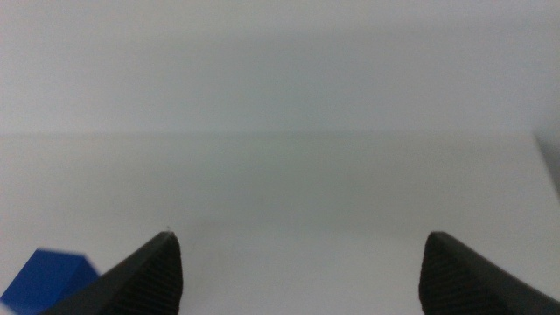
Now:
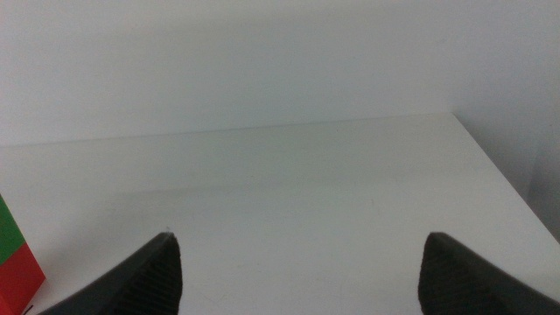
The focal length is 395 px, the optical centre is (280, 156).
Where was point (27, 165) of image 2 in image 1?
[104, 187]
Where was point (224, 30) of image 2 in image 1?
[291, 61]
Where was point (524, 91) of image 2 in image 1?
out of view
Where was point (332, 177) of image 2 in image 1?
[397, 235]
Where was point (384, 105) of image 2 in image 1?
[456, 138]
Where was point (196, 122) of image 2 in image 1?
[258, 141]
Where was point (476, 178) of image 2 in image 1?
[549, 257]
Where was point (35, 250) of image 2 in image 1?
hidden
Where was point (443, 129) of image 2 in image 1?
[518, 173]
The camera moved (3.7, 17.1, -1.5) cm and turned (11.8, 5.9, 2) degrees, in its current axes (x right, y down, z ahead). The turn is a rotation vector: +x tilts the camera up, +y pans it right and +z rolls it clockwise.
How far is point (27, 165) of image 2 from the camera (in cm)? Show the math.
Same point in image 1: (104, 187)
Lens distortion: small
Without the rotation = (104, 187) rotated by (-11.8, -5.9, -2) degrees = (47, 283)
Parallax in y = 283 - 165 = 118 px
Pixels from centre = 283 - 156 = 127 px
Depth = (focal length × move down - pixels from centre × move ahead) / parallax = (395 × 17.1 - 127 × (-1.5)) / 118 = (6754.5 - (-190.5)) / 118 = 6945 / 118 = 58.9 cm
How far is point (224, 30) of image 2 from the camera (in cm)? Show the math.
Same point in image 1: (291, 61)
Lens distortion: small
Without the rotation = (291, 61) rotated by (-11.8, -5.9, -2) degrees = (249, 144)
Parallax in y = 144 - 30 = 114 px
Pixels from centre = 144 - 156 = -12 px
Depth = (focal length × move down - pixels from centre × move ahead) / parallax = (395 × 17.1 - (-12) × (-1.5)) / 114 = (6754.5 - 18) / 114 = 6736.5 / 114 = 59.1 cm
